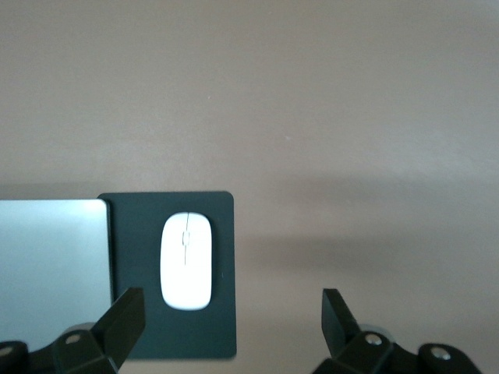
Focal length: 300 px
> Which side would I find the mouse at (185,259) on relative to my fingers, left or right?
left
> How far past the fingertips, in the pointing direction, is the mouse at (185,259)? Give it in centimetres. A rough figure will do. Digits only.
18
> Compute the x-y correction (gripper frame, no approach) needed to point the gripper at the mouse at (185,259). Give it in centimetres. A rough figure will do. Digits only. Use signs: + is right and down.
[-7, 3]
